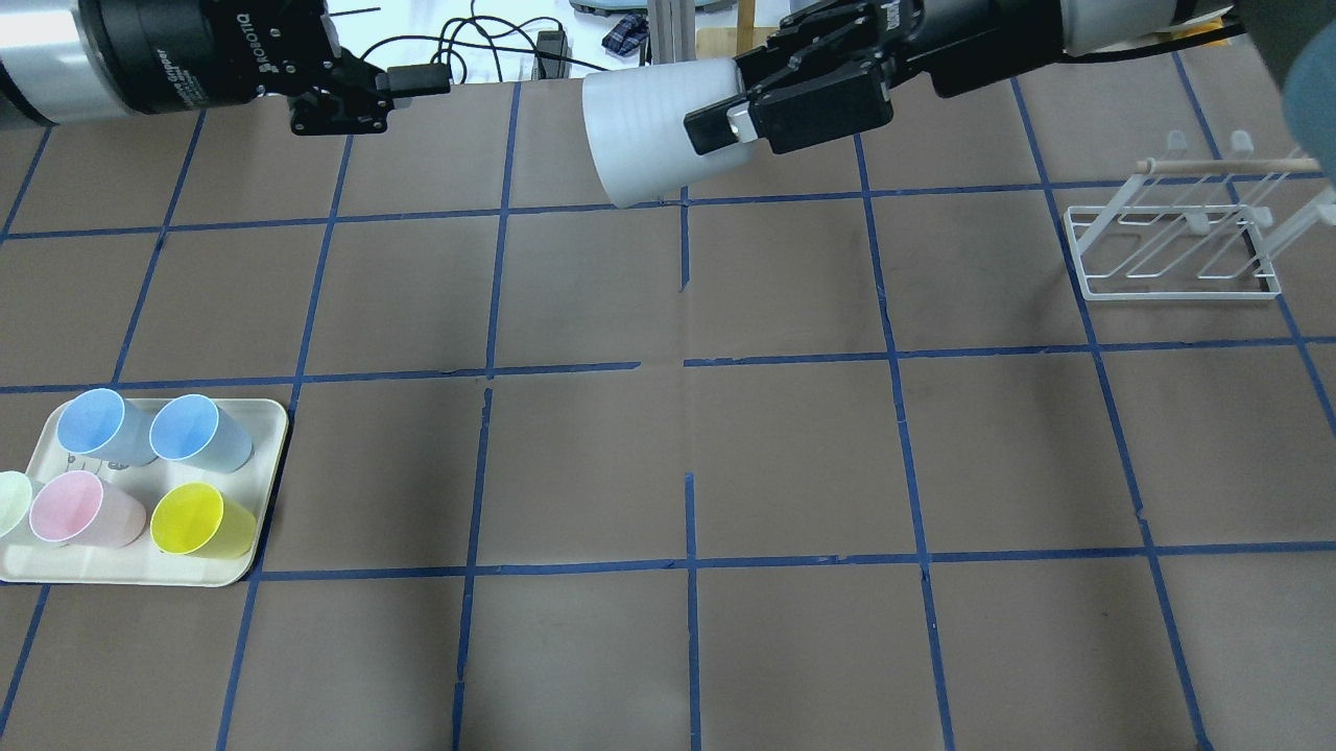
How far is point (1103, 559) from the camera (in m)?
0.766
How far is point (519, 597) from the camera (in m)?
0.778
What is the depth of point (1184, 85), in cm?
101.0
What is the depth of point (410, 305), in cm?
94.1
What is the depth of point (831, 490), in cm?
80.7
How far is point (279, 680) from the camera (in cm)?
76.2
